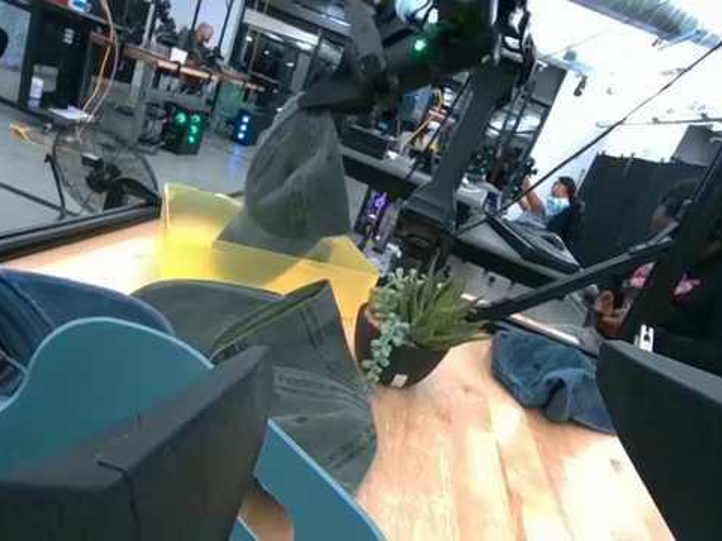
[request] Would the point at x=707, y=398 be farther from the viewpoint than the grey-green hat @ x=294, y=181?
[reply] no
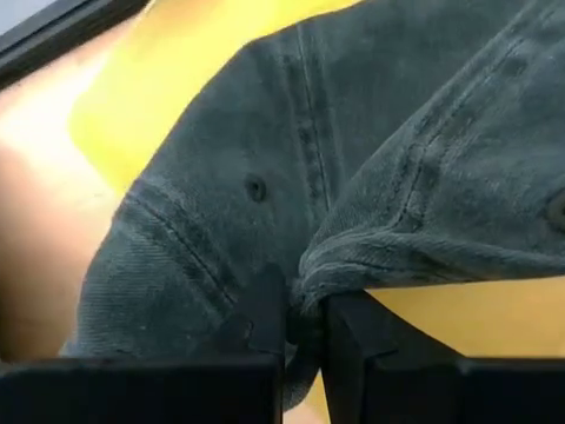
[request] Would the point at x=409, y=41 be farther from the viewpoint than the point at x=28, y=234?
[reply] no
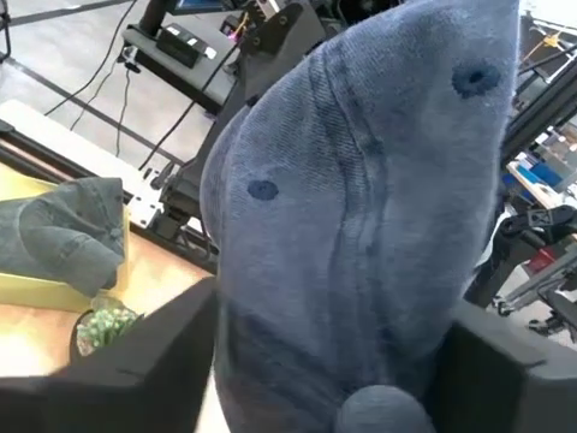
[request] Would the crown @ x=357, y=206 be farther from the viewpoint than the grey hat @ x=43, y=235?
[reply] no
